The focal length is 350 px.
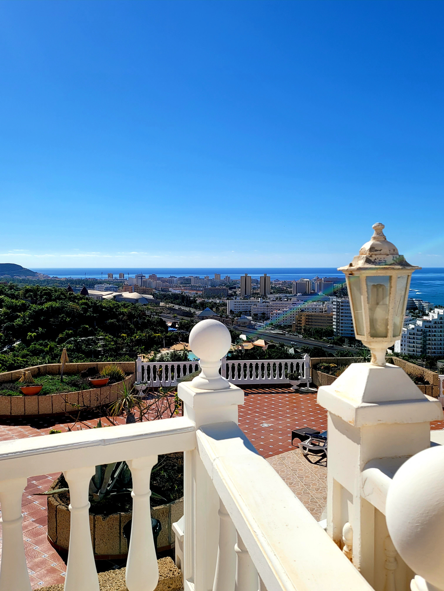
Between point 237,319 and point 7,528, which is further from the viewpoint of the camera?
point 237,319

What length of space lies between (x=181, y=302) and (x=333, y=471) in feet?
108

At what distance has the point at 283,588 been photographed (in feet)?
2.06

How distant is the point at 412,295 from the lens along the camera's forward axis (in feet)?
5.15

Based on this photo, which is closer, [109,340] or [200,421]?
[200,421]

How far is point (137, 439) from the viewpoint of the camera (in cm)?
131

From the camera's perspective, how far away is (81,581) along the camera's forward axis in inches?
47.8

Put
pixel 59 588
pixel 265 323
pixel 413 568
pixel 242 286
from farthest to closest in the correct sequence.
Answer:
pixel 242 286
pixel 265 323
pixel 59 588
pixel 413 568

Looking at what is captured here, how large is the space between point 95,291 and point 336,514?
52.4 metres

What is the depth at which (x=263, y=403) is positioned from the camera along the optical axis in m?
8.03

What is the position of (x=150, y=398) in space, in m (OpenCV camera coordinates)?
(-1.71, 2.49, 8.50)

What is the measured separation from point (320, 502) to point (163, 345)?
11.5 m

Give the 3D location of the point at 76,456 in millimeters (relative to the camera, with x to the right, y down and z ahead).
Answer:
(-508, 564, 1230)

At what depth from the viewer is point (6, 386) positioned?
7.95 metres

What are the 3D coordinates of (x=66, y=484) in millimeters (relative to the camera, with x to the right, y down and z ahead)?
(-1619, 1963, 3664)

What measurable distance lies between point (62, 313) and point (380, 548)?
58.0 ft

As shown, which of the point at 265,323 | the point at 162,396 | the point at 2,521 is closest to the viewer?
the point at 2,521

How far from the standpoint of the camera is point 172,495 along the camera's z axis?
3309 millimetres

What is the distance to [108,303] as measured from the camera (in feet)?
65.0

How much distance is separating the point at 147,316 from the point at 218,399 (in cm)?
1904

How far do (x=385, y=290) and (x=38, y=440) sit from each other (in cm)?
131

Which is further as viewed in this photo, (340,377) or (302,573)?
(340,377)

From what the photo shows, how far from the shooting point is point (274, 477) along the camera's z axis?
97 cm
